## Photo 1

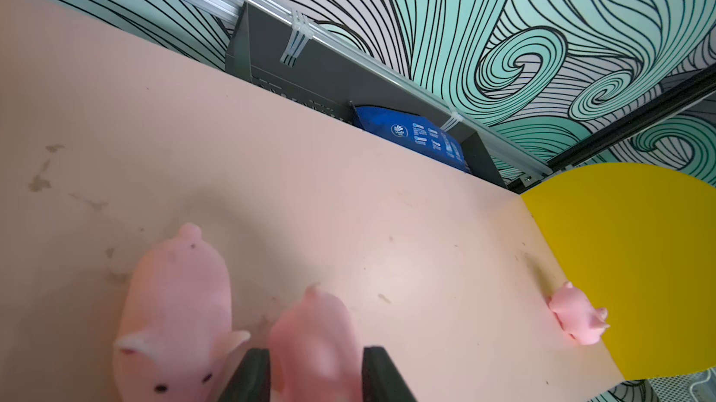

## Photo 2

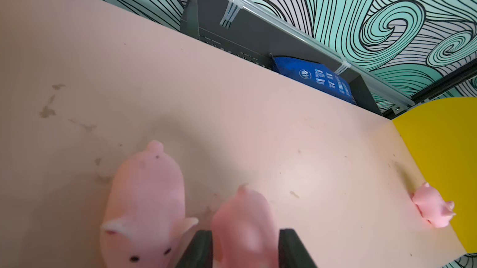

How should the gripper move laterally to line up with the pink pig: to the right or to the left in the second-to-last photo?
left
